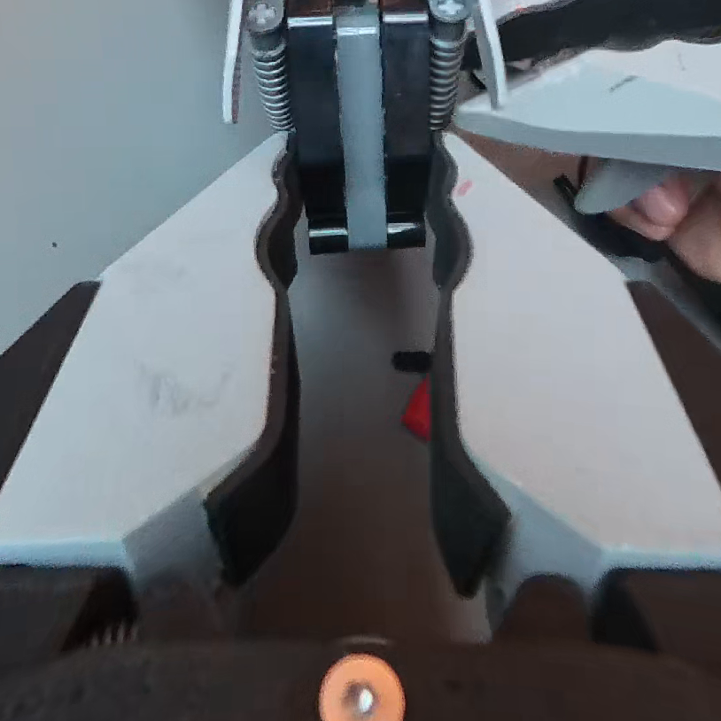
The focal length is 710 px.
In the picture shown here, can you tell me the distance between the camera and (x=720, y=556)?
0.068m

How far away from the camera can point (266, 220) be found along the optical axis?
4.05 inches

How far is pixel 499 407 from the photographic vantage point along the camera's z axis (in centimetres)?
7.9

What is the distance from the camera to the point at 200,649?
5.9cm

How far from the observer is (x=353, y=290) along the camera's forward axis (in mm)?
191

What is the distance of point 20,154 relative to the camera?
0.147 metres

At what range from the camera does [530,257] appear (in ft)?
0.318

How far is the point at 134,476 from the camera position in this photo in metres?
0.074

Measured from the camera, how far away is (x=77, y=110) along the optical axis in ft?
0.515
